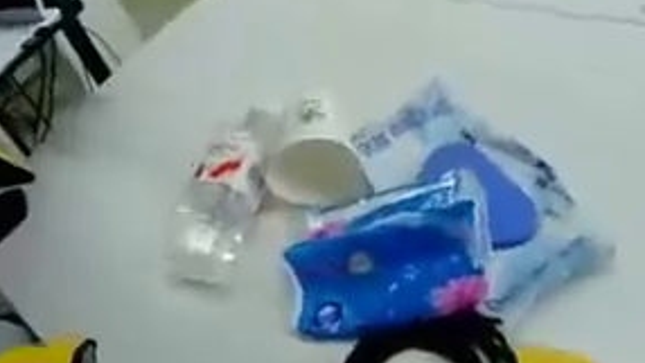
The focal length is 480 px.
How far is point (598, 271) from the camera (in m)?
0.266
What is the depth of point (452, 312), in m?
0.263
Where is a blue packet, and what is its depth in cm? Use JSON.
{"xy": [398, 255], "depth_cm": 30.7}
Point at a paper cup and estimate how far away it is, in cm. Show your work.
Location: (314, 170)
Edges: (268, 167), (349, 140)
Size in pixels = √((349 − 268)² + (167 − 140)²) = 85 px
Physical size ≈ 6.7 cm
Distance from the camera = focal length × physical size / size in pixels = 480 × 6.7 / 85 = 37.8 cm
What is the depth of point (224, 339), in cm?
32.5
